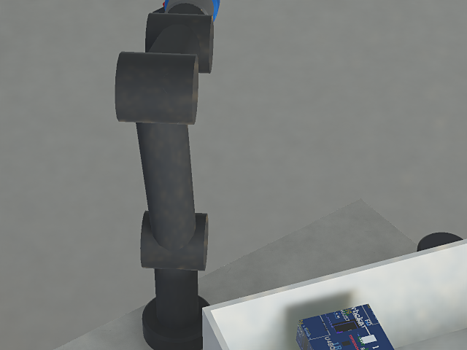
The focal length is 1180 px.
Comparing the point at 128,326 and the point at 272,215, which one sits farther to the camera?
the point at 272,215

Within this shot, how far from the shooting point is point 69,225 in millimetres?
3147

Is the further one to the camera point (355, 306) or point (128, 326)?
point (128, 326)

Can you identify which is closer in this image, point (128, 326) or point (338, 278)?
point (338, 278)

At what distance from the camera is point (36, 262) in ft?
9.967

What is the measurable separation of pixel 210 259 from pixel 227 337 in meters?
1.580

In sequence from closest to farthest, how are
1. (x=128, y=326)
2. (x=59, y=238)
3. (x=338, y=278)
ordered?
(x=338, y=278), (x=128, y=326), (x=59, y=238)

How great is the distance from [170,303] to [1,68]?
7.591 ft

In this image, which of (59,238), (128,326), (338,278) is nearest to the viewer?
(338,278)

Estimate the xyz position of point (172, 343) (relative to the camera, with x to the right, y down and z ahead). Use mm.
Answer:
(-81, 226, 1577)

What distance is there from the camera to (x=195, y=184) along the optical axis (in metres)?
3.283

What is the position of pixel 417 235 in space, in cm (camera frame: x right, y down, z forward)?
(48.8, 16.1, 312.2)

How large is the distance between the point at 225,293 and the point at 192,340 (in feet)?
0.426

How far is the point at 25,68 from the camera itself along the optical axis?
3.718m

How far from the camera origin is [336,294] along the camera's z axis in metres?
1.494

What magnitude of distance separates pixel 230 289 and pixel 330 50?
2207 millimetres

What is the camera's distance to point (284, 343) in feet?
4.977

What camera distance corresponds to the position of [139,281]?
298.4cm

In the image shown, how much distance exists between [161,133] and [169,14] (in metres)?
0.275

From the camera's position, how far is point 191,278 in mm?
1539

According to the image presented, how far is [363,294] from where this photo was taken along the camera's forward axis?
151.2cm

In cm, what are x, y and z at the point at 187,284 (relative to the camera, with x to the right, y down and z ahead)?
(-6.0, 14.3, 154.1)

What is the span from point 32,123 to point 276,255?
188.5cm
